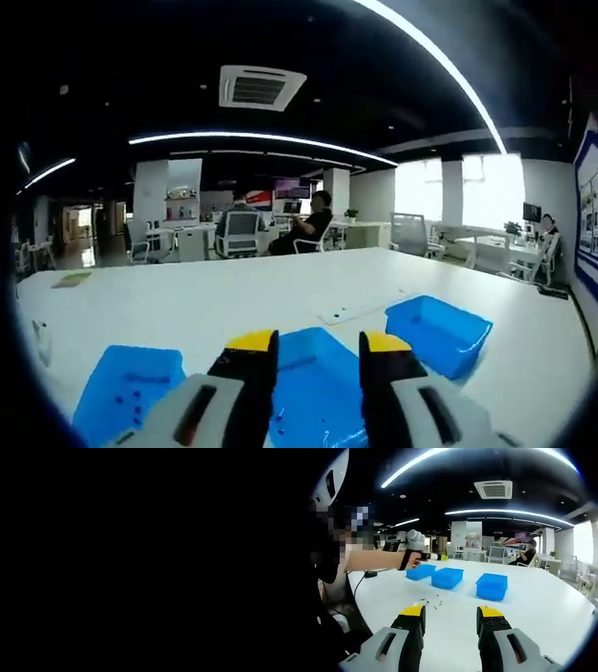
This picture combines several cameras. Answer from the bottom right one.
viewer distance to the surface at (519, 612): 22.1 cm
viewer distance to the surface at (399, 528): 439.6 cm
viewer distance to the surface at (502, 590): 30.3 cm
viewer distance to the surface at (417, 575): 50.5 cm
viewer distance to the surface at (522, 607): 24.3 cm
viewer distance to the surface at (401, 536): 443.2 cm
